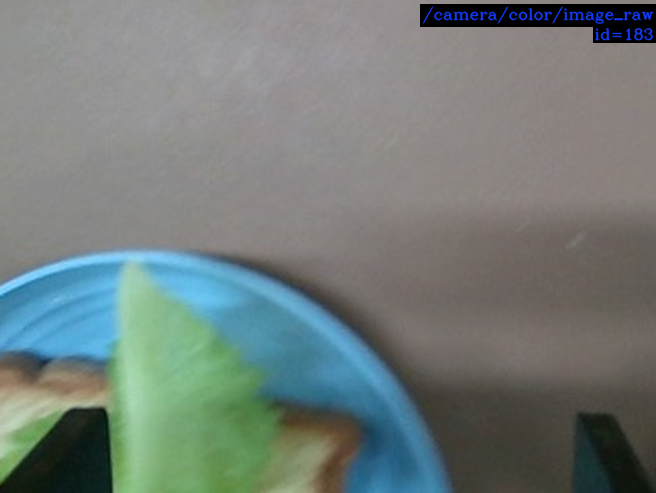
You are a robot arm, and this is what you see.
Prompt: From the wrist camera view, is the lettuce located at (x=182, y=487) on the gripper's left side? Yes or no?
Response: yes

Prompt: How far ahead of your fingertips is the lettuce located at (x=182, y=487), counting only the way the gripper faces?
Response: 61 millimetres

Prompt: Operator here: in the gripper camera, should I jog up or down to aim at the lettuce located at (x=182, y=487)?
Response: down

